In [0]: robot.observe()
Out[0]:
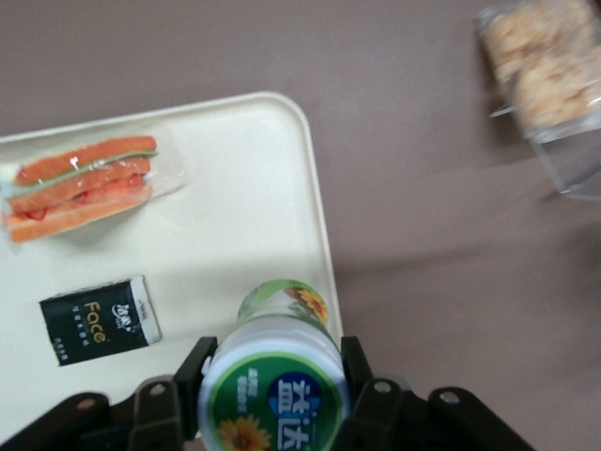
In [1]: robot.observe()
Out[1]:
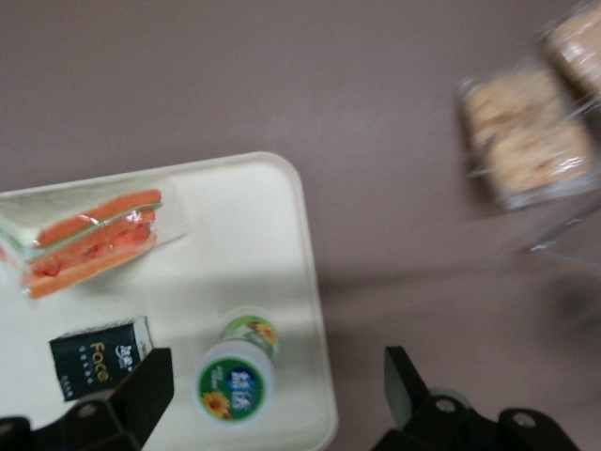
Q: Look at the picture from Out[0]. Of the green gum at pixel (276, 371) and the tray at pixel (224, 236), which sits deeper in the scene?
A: the tray
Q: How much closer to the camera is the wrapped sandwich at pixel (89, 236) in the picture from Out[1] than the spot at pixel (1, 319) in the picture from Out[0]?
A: 2.1 inches
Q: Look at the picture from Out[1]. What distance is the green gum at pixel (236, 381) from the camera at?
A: 9.4 inches
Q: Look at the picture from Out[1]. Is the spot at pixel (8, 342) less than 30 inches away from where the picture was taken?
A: yes
